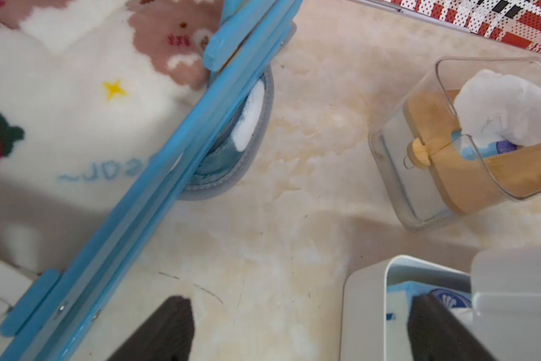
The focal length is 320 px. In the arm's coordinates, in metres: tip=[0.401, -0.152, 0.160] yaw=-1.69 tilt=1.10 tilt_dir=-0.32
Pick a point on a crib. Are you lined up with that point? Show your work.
Crib: pixel (51, 306)
Going straight down, the gripper lands at: (216, 340)
Offset right in the image ≈ -0.074 m
Offset up in the image ≈ 0.003 m
Image right, in the arm's axes = (cos(yaw), sin(yaw)) = (cos(-1.69), sin(-1.69)) = (-0.119, -0.993)
Image up, in the arm's axes = (-sin(yaw), cos(yaw)) = (0.993, -0.119)
Move = offset right × image right + offset up × image up = -0.074 × (-0.119, -0.993) + 0.003 × (0.993, -0.119) = (0.012, 0.073) m
New position = tip + move = (0.401, -0.152) + (0.012, 0.073) = (0.413, -0.079) m
Distance to move = √(0.012² + 0.073²) = 0.074 m
Lined up (within 0.02 m)? 0.074 ≥ 0.02, so no
